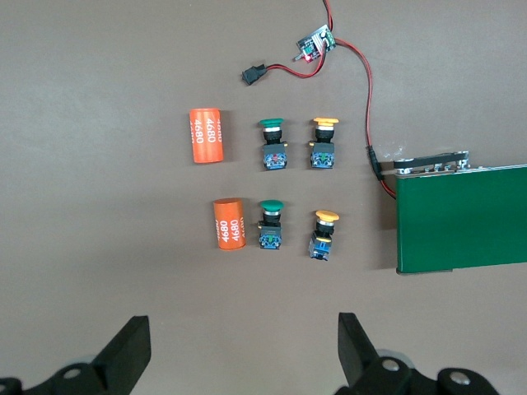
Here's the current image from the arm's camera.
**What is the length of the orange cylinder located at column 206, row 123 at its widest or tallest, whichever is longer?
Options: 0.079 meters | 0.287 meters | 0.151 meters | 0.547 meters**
0.079 meters

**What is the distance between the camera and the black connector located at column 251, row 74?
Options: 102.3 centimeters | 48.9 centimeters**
48.9 centimeters

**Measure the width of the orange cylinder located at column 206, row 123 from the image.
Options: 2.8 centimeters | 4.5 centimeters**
4.5 centimeters

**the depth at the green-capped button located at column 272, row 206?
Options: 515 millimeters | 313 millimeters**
515 millimeters

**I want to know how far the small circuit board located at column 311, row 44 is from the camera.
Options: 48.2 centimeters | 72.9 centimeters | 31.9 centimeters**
48.2 centimeters

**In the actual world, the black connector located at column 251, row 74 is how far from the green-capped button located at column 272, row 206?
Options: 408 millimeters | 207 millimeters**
207 millimeters

